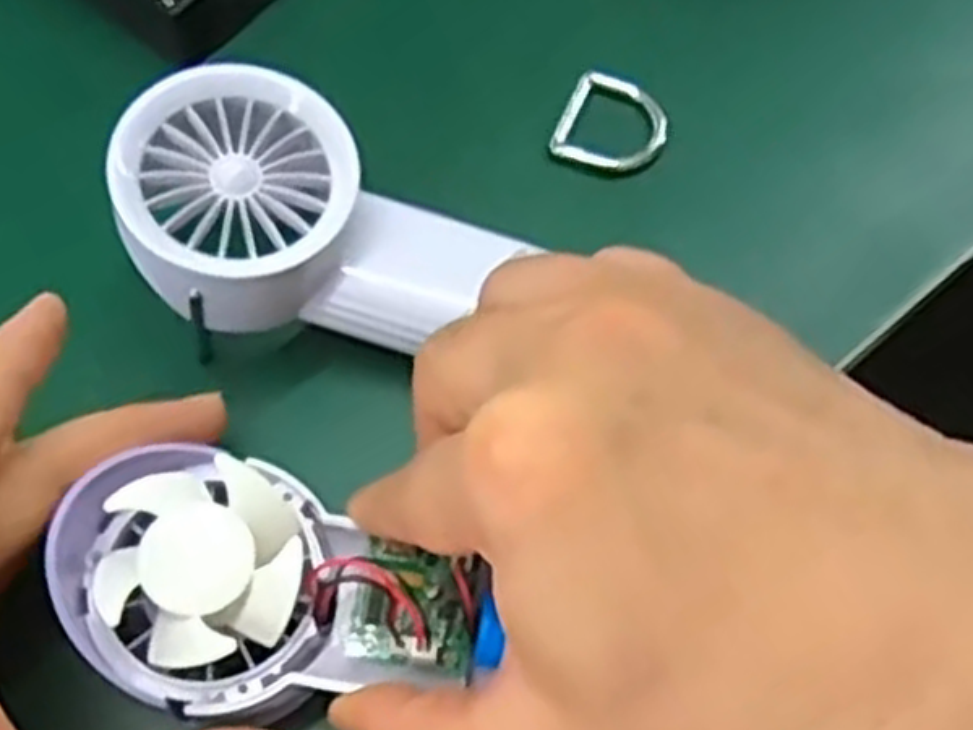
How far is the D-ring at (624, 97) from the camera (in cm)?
35.2
